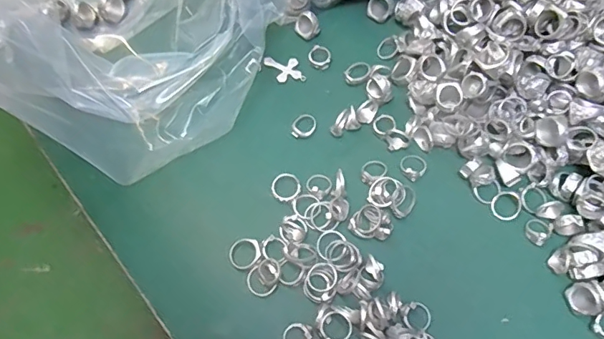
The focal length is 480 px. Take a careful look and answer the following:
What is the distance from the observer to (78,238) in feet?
3.712

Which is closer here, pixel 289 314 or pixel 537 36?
pixel 289 314

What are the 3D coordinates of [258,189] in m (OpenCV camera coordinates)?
(-0.037, 0.017, 0.410)

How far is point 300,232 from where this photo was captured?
39.4 centimetres

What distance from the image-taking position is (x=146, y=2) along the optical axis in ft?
1.626

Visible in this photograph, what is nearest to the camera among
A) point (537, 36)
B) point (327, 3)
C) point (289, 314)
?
point (289, 314)

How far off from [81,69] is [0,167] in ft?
3.365

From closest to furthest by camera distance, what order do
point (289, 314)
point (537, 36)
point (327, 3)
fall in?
point (289, 314), point (537, 36), point (327, 3)

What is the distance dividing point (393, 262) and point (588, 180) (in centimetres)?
16.9

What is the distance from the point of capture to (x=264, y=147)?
1.382 feet

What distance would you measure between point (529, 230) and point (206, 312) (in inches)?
10.53

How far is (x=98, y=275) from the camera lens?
1144mm

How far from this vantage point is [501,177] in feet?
1.318

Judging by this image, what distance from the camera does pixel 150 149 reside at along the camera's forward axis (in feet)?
1.412

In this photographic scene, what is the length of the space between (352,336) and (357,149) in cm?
15.9

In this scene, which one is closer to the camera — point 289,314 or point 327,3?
point 289,314

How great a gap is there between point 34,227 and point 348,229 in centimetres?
103.8

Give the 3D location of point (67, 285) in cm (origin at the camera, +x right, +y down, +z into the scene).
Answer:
(-54.9, 27.1, 112.4)

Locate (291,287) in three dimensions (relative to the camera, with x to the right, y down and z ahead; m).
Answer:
(-0.008, 0.093, 0.378)

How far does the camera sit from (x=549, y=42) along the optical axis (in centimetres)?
40.8

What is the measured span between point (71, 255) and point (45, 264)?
0.065 meters

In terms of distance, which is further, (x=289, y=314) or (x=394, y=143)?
(x=394, y=143)

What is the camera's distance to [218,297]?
385 millimetres
